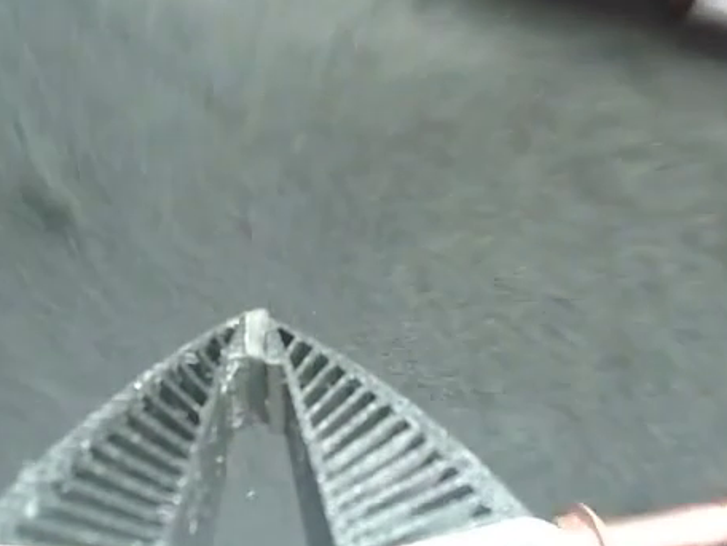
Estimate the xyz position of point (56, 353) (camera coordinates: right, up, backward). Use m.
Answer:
(-0.076, -0.020, -0.178)

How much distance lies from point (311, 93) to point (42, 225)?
7.8 cm

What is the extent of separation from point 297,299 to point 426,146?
0.055 m

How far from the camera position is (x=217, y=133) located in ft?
0.620

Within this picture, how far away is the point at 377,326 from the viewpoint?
19.2 cm

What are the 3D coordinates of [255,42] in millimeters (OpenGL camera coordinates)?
(-29, 63, -193)

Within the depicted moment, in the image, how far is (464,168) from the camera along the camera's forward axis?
20.1cm

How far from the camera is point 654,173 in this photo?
0.699ft

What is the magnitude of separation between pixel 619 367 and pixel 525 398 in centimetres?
2.9

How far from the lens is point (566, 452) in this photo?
0.664 feet

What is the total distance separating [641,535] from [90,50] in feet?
0.631

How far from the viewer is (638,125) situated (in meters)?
0.213

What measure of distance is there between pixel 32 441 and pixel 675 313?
0.573 ft

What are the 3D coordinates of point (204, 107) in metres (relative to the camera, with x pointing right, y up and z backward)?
(-0.042, 0.044, -0.189)

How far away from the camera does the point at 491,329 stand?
0.199 m

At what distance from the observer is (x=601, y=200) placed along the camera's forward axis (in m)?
0.209

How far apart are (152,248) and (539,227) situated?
10.6 cm

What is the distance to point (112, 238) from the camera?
18.3 cm
